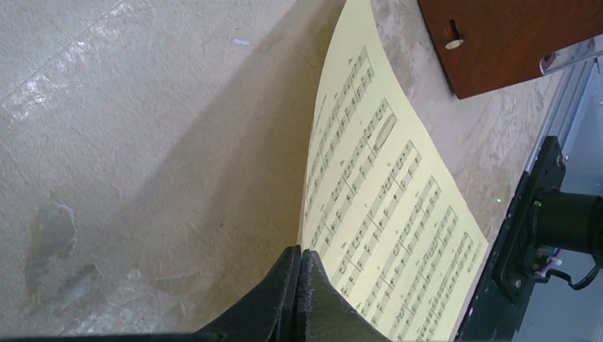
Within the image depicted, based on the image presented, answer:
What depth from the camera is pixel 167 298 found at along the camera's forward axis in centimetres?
17.6

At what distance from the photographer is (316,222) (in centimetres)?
23.1

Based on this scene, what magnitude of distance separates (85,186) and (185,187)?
0.131ft

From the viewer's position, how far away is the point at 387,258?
279mm

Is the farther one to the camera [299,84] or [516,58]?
[516,58]

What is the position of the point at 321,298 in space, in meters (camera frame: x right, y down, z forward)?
(0.005, 0.030, 0.091)

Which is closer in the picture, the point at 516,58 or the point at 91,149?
the point at 91,149

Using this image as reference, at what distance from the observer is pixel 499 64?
27.3 cm

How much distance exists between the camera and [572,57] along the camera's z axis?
26.0 cm

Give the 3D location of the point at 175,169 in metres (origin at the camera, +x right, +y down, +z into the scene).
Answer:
(-0.055, -0.001, 0.176)

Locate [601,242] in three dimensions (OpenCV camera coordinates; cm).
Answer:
(29.7, 7.0, 36.5)

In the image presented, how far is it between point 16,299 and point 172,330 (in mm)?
63

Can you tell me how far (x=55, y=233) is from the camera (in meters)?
0.148

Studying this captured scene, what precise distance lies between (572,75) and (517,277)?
28.5 centimetres

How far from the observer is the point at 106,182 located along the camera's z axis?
0.159 metres

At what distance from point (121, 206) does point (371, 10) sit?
0.185 meters

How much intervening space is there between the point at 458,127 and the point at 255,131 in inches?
8.06

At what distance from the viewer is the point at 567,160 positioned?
49.6 centimetres

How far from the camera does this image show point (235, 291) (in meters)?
0.199

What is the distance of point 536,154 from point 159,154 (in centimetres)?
43.2

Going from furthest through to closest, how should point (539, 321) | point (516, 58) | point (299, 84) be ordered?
point (539, 321)
point (516, 58)
point (299, 84)

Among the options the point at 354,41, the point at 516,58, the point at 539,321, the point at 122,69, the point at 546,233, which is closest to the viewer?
the point at 122,69
